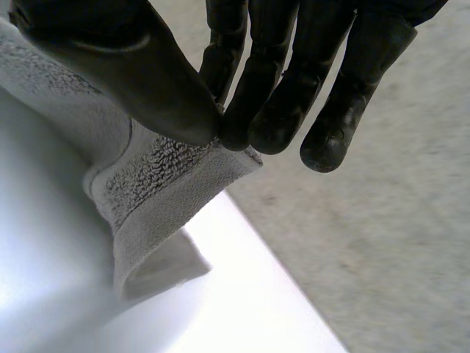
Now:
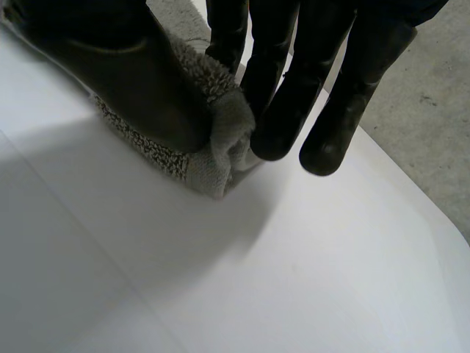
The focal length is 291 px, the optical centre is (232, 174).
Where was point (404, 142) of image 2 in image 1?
[329, 300]
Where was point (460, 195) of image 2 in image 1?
out of view
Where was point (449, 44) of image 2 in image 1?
[358, 227]
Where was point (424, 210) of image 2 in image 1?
out of view
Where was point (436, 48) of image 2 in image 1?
[350, 228]
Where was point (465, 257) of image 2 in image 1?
out of view
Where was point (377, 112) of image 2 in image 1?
[307, 271]
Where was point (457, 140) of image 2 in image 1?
[371, 307]
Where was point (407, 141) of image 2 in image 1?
[331, 300]
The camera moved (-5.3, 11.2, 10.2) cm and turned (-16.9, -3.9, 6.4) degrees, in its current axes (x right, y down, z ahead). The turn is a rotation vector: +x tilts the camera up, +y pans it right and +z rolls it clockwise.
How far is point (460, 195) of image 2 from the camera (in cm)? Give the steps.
Same point in image 1: out of view, so can't triangulate
Estimated depth ≈ 51.0 cm
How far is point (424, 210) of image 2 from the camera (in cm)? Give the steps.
Same point in image 1: out of view, so can't triangulate
Estimated depth ≈ 44.1 cm
